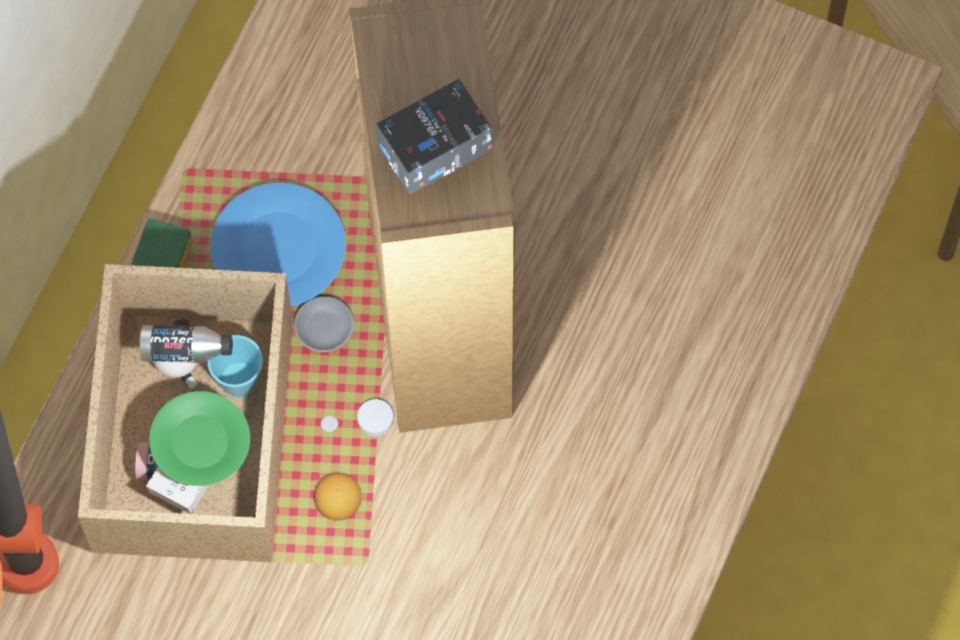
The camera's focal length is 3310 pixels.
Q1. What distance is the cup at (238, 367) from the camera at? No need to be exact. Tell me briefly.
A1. Estimated at 4.9 m.

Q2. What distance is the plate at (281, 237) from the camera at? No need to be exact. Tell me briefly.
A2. Estimated at 4.9 m.

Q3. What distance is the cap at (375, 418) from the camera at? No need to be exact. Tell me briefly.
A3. Estimated at 4.8 m.

